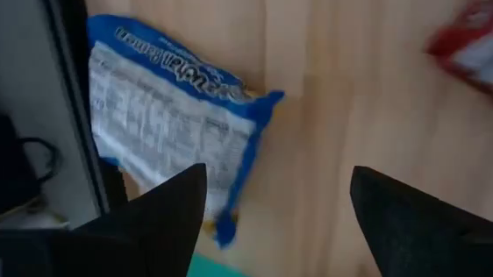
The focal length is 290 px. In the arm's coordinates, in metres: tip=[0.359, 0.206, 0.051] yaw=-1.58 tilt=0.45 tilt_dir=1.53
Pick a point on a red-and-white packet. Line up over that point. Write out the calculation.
Red-and-white packet: at (482, 47)
Spot straight below the gripper: (317, 138)
Error right in the picture ≈ 0.058 m
Error up in the picture ≈ 0.050 m
Picture right, in the arm's axes = (cos(yaw), sin(yaw)) = (cos(-1.58), sin(-1.58)) = (-0.009, -1.000)
Picture up, in the arm's axes = (-sin(yaw), cos(yaw)) = (1.000, -0.009)
Move = error right × picture right + error up × picture up = 0.058 × (-0.009, -1.000) + 0.050 × (1.000, -0.009) = (0.049, -0.058) m
Goal = tip + move = (0.359, 0.206) + (0.049, -0.058) = (0.408, 0.148) m
Length of the move = √(0.049² + (-0.058)²) = 0.076 m
Lined up already (within 0.02 m)? 0.076 ≥ 0.02, so no
